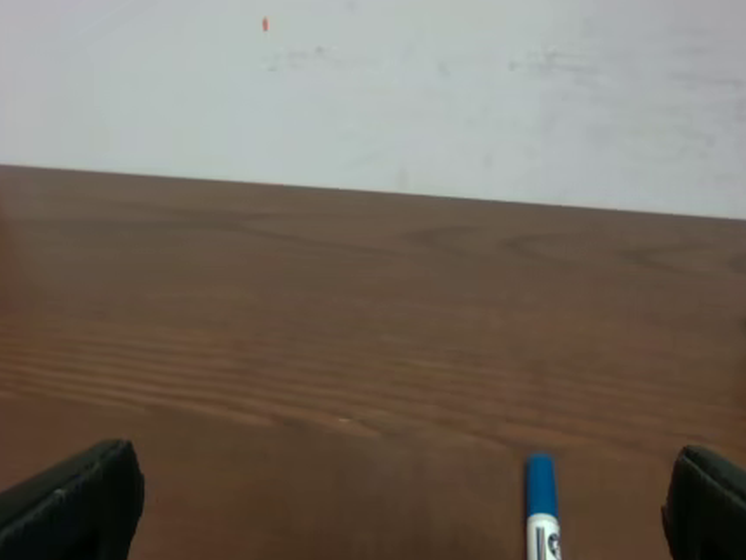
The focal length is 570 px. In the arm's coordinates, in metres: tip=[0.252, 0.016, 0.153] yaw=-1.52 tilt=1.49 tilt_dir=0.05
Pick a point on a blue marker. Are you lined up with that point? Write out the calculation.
Blue marker: at (543, 531)
Going straight down, the gripper lands: below the picture
Error right in the picture ≈ 0.072 m
Error up in the picture ≈ 0.097 m
Picture right, in the arm's axes = (cos(yaw), sin(yaw)) = (cos(-1.52), sin(-1.52)) = (0.051, -0.999)
Picture up, in the arm's axes = (-sin(yaw), cos(yaw)) = (0.999, 0.051)
Move = error right · picture right + error up · picture up = 0.072 · (0.051, -0.999) + 0.097 · (0.999, 0.051) = (0.101, -0.067) m
Target = tip + move = (0.252, 0.016) + (0.101, -0.067) = (0.353, -0.051) m
Length of the move = √(0.101² + (-0.067)²) = 0.121 m
Lined up (within 0.02 m)? 0.121 ≥ 0.02, so no
